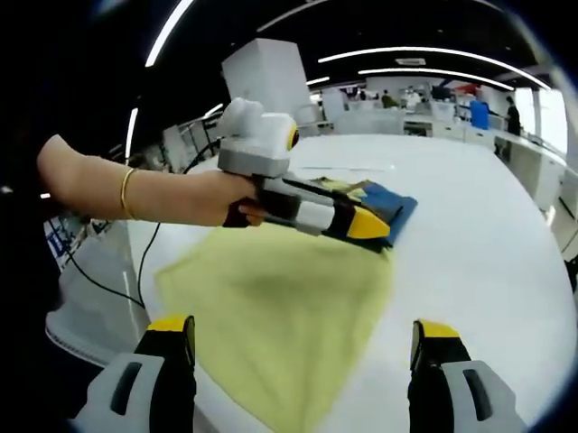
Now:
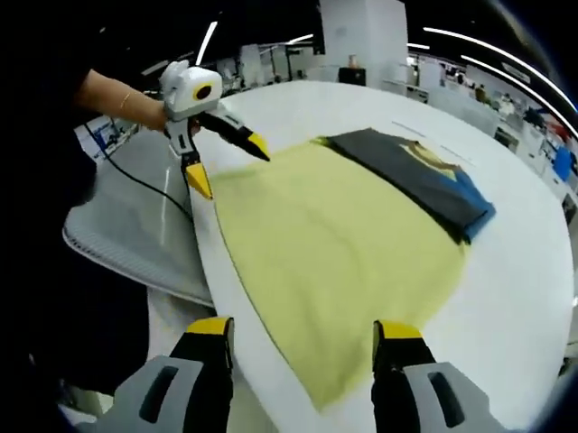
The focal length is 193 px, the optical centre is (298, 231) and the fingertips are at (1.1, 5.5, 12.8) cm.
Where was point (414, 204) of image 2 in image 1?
[328, 238]
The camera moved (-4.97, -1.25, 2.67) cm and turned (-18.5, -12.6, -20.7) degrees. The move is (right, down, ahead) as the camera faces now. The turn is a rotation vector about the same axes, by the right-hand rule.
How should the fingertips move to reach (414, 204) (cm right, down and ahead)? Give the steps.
Match in image 1: (328, 238)
Lens distortion: too large to triangulate
Depth by eye ≈ 22.3 cm
Right of the camera ≈ 15.5 cm
Down from the camera ≈ -3.6 cm
From the fingertips = (right, down, depth) − fingertips = (15.5, -3.6, 22.3) − (1.1, 5.5, 12.8) = (14.4, -9.1, 9.5) cm
Between the fingers? no
